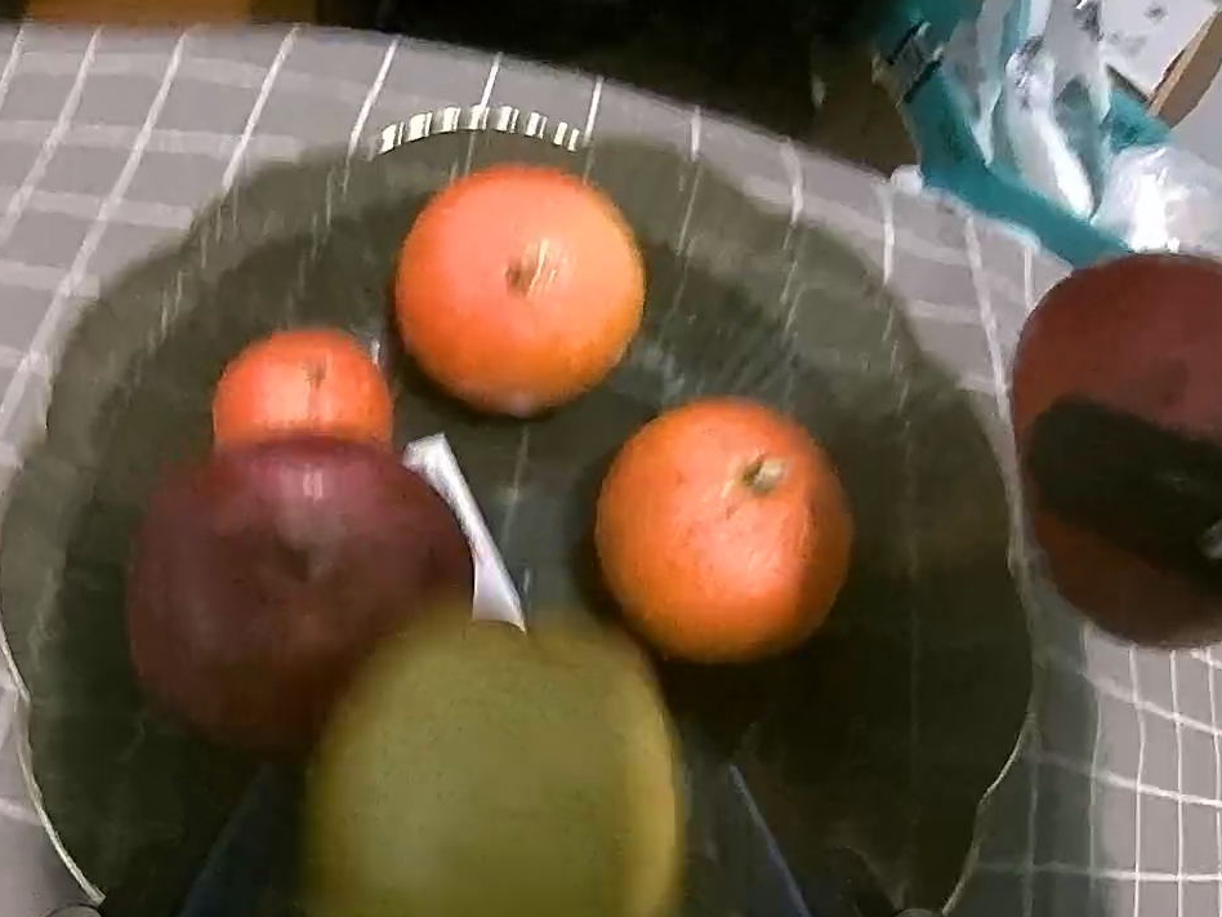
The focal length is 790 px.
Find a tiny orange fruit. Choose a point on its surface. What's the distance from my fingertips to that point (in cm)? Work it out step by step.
Where the fingertips would meet: pixel (492, 767), depth: about 13.1 cm
Tiny orange fruit: pixel (725, 532), depth: about 16.0 cm
Ahead = object depth - fingertip depth = 16.0 - 13.1 = 2.9 cm
Right of the fingertips: about 4.8 cm
Down from the fingertips: about -4.1 cm
Straight-line distance = sqrt(ahead^2 + right^2 + down^2) = sqrt(2.9^2 + 4.8^2 + (-4.1)^2) = 6.9 cm
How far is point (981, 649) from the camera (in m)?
0.165
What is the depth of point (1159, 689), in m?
0.223
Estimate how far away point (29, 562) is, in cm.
15.1
